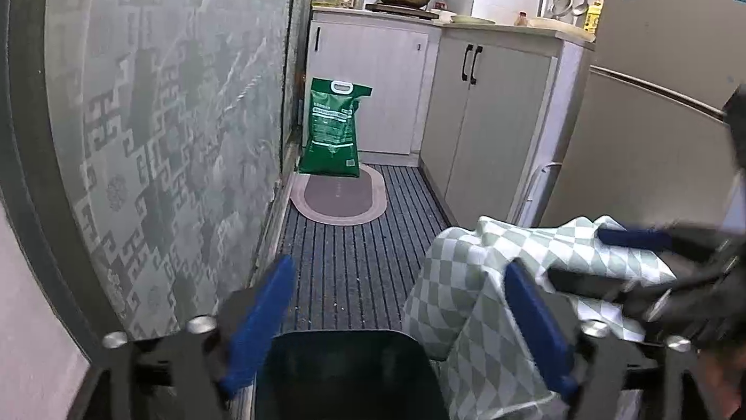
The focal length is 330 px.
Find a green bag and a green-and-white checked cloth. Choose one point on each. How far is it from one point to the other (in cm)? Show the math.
Green bag: pixel (332, 140), depth ≈ 140.1 cm
Green-and-white checked cloth: pixel (506, 418), depth ≈ 20.9 cm
Difference across the image ≈ 50.5 cm
Depth difference = 140.1 − 20.9 = 119.2 cm
Distance = √(difference across the image² + depth difference²) = √(50.5² + 119.2²) = 129.5 cm
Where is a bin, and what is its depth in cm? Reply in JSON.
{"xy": [352, 384], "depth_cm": 44.4}
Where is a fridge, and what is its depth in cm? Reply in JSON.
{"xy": [640, 129], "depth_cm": 45.6}
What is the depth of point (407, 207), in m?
1.305
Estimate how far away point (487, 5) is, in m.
1.358
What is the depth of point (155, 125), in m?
0.237
